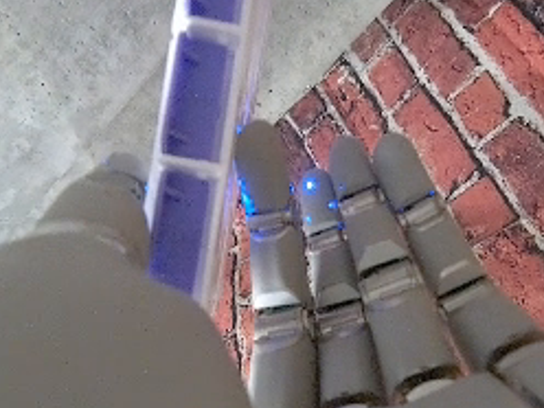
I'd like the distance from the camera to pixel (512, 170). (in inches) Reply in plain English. From the lens, pixel (512, 170) is about 23.3 inches away.
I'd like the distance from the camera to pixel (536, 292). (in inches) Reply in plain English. From the lens, pixel (536, 292) is about 19.2 inches away.
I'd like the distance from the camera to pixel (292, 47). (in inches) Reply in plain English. From the lens, pixel (292, 47) is about 36.9 inches away.
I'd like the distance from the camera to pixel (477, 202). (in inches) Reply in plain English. From the lens, pixel (477, 202) is about 23.8 inches away.
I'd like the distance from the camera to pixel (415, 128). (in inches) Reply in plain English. From the lens, pixel (415, 128) is about 28.6 inches away.
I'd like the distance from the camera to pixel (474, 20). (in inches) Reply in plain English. From the lens, pixel (474, 20) is about 28.9 inches away.
